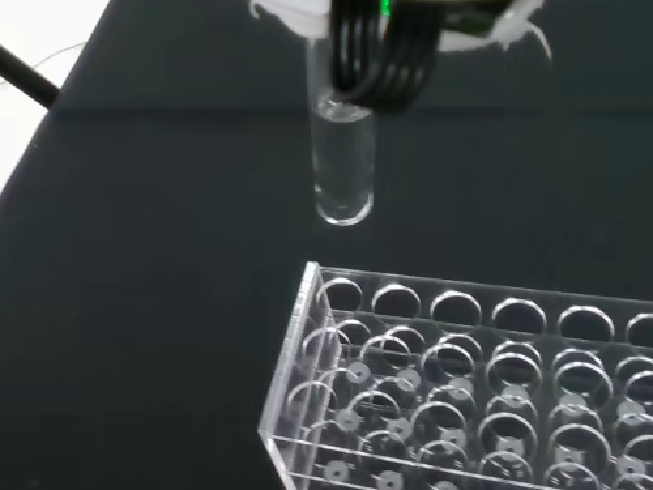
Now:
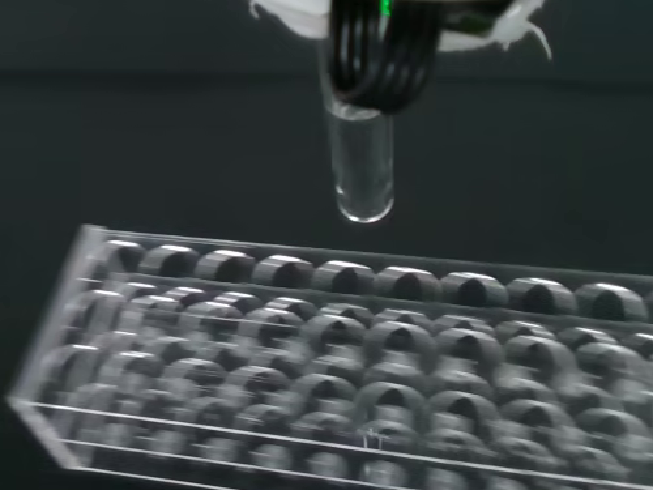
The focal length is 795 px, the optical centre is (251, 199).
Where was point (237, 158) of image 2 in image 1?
[424, 194]
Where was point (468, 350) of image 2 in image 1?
out of view
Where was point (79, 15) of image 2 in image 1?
[254, 53]
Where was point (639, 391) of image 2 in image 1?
out of view
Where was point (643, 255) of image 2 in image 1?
out of view
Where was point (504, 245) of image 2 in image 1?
out of view
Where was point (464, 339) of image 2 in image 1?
out of view
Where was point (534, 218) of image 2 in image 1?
out of view
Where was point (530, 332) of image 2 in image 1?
out of view
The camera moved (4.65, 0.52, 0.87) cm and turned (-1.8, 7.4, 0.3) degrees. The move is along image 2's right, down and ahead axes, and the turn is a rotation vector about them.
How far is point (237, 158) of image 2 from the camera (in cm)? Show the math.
Match in image 1: (424, 194)
Lens distortion: small
With the camera's turn undone = (424, 194) rotated by (1.8, -7.4, -0.3) degrees = (319, 169)
Disparity in x = 319 - 237 = 82 px
Pixels from centre = 319 - 251 = 68 px
Depth = (focal length * move right - pixels from centre * move ahead) / disparity = (795 * 4.65 - 68 * 0.87) / 82 = (3696.75 - 59.16) / 82 = 3637.59 / 82 = 44.4 cm
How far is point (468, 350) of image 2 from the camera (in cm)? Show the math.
Match in image 1: out of view, so can't triangulate
Depth ≈ 35.3 cm
